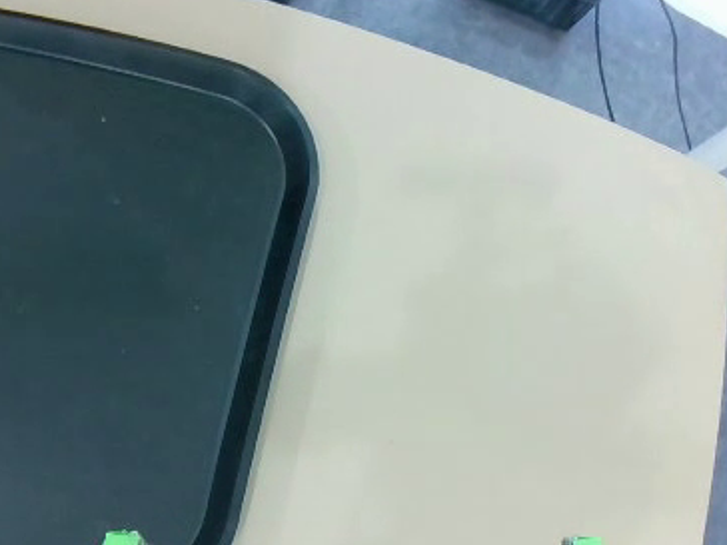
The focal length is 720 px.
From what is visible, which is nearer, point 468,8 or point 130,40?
point 130,40

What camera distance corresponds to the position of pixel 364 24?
1.35m

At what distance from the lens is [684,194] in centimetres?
40.6

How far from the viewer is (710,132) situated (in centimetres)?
146.9

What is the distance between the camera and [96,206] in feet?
1.05

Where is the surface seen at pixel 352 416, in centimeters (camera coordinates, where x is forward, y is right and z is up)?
(32.7, -0.5, -6.6)

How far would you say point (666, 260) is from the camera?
1.279 feet

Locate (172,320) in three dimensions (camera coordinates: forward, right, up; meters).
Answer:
(0.314, -0.085, -0.021)

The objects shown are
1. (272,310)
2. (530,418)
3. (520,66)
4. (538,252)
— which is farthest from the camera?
(520,66)

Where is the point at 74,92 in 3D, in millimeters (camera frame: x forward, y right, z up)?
(332, -142, 91)

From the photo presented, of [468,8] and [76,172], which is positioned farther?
[468,8]

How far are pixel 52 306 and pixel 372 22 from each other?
3.849ft

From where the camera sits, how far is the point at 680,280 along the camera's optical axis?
38.9 centimetres

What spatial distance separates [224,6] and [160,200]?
0.12 metres

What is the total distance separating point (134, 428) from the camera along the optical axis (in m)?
0.30

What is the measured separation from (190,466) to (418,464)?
105 mm

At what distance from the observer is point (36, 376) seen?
0.29 meters

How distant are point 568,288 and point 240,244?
17.0 cm

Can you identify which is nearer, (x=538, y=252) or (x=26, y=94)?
(x=26, y=94)

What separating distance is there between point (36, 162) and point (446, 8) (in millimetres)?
1225

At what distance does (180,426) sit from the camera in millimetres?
302

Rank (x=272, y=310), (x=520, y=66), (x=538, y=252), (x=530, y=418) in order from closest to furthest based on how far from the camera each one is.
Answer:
(x=272, y=310) < (x=530, y=418) < (x=538, y=252) < (x=520, y=66)
